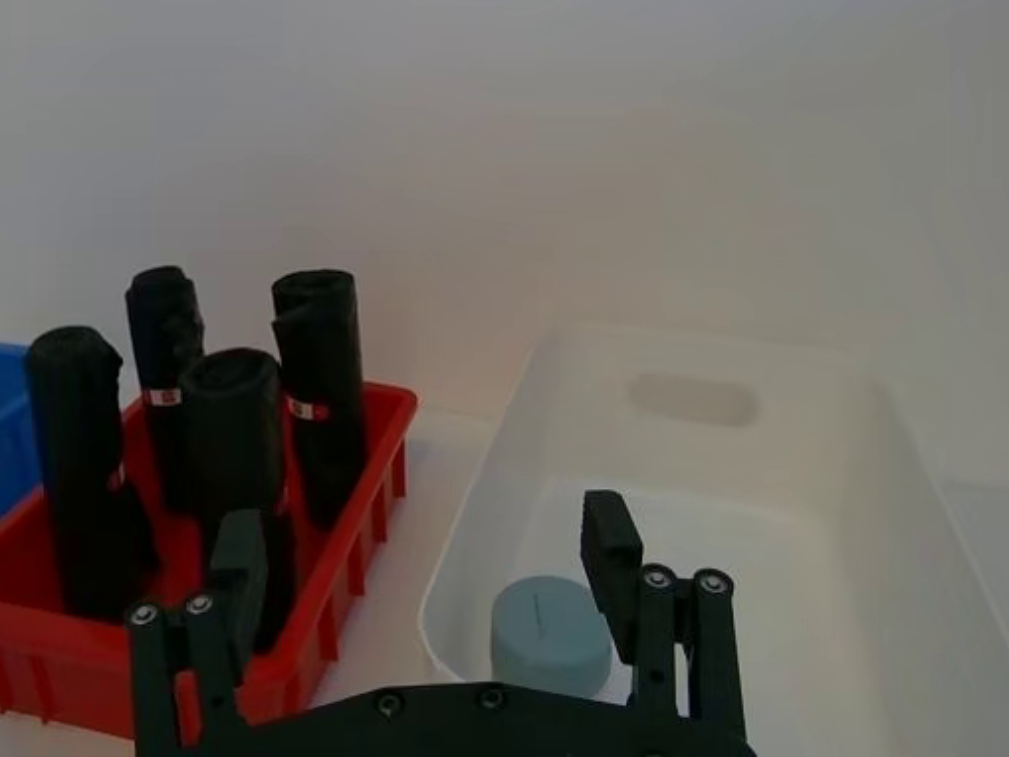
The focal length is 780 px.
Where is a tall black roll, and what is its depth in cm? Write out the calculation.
Pixel: (230, 385)
Endpoints: (196, 504), (287, 496)
Span in pixels = √((287 - 196)² + (504 - 496)²) = 91 px
Real span ≈ 4.1 cm
Distance from the camera = focal length · real span / span in pixels = 780 · 4.1 / 91 = 35.1 cm
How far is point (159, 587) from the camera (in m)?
0.442
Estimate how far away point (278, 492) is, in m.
0.361
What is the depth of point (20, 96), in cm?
62.0
